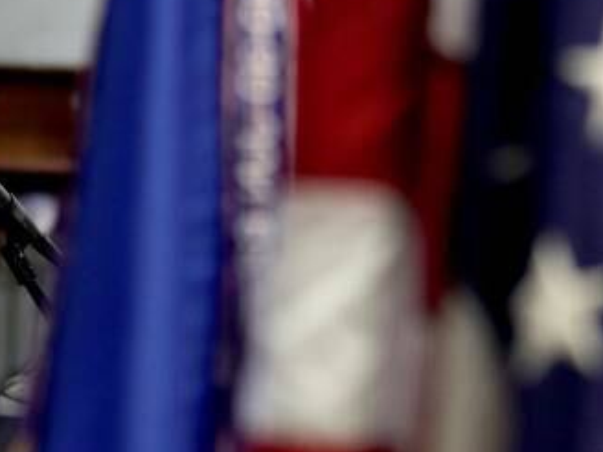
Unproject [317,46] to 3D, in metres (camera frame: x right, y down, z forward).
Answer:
(0.01, -0.09, 1.89)

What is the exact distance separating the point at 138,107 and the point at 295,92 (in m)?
0.08

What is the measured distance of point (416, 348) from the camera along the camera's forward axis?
1.90 metres

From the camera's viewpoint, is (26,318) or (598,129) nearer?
(598,129)

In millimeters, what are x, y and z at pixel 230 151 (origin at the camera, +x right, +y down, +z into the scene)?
(-37, -39, 1910)

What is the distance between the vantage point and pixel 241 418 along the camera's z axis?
187 centimetres

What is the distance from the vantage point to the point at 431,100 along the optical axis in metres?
1.88

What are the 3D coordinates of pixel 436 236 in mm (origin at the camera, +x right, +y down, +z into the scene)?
(69, 5, 1885)

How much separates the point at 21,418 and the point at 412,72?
2280 millimetres

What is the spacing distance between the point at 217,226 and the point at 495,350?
0.16 metres

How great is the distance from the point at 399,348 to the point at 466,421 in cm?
6

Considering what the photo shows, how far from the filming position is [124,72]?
1.92 m

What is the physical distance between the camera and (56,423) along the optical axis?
190cm

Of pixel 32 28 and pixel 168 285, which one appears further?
pixel 32 28

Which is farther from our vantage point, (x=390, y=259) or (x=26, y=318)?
(x=26, y=318)

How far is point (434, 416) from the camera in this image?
6.17 feet

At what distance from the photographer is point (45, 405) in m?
1.90

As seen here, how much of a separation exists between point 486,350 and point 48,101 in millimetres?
15605

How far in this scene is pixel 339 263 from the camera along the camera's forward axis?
1860 millimetres

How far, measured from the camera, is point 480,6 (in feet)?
6.17

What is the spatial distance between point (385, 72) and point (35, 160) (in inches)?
601
